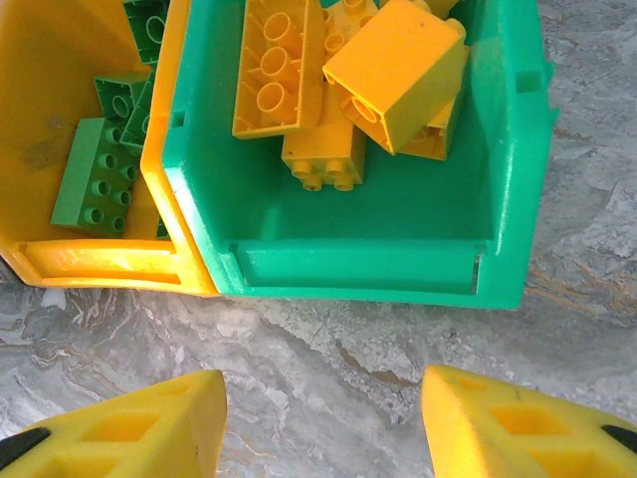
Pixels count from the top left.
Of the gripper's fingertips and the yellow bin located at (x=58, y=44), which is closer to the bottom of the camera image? The gripper's fingertips
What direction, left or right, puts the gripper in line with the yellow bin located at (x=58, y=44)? Left
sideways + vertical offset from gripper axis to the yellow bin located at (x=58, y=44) 14.0 cm to the left; 7.9 cm up
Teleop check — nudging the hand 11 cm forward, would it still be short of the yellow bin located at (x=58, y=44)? Yes
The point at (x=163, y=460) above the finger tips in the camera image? No
